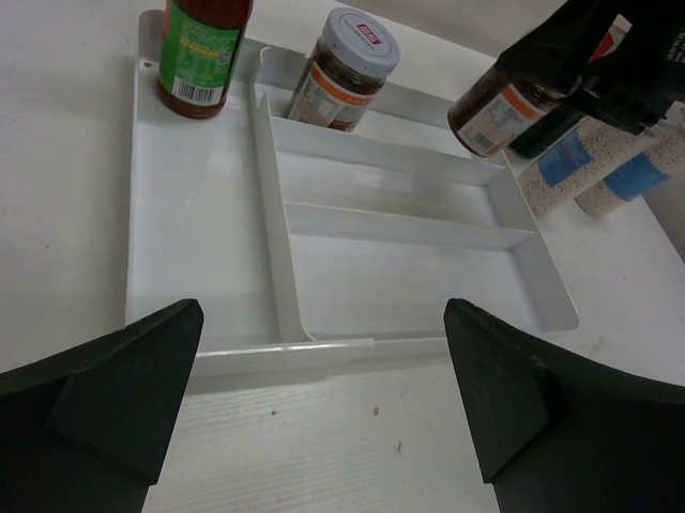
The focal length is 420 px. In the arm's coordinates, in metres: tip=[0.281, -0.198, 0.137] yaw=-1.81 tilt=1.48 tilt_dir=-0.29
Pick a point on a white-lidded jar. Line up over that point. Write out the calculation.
White-lidded jar: at (355, 53)
Where the gripper would land: (233, 398)
Error right in the image: about 0.031 m
Error up in the image: about 0.216 m
Image right, in the arm's axes = (cos(yaw), sin(yaw)) = (cos(-1.81), sin(-1.81)) = (-0.237, -0.972)
Image up, in the arm's axes = (-sin(yaw), cos(yaw)) = (0.972, -0.237)
Move = error right * image right + error up * image up = 0.031 * (-0.237, -0.972) + 0.216 * (0.972, -0.237) = (0.203, -0.081) m
Goal = tip + move = (0.281, -0.198) + (0.203, -0.081) = (0.484, -0.279) m
Length of the move = sqrt(0.203^2 + (-0.081)^2) = 0.219 m
Lined up before the move (within 0.02 m)? 0.219 >= 0.02, so no
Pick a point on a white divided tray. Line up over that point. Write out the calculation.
White divided tray: at (322, 245)
Where the gripper would land: (233, 398)
Error right in the image: about 0.051 m
Error up in the image: about 0.120 m
Image right, in the arm's axes = (cos(yaw), sin(yaw)) = (cos(-1.81), sin(-1.81)) = (-0.237, -0.972)
Image up, in the arm's axes = (-sin(yaw), cos(yaw)) = (0.972, -0.237)
Move = error right * image right + error up * image up = 0.051 * (-0.237, -0.972) + 0.120 * (0.972, -0.237) = (0.105, -0.078) m
Goal = tip + move = (0.281, -0.198) + (0.105, -0.078) = (0.386, -0.276) m
Length of the move = sqrt(0.105^2 + (-0.078)^2) = 0.131 m
Lined up before the move (within 0.02 m)? 0.131 >= 0.02, so no
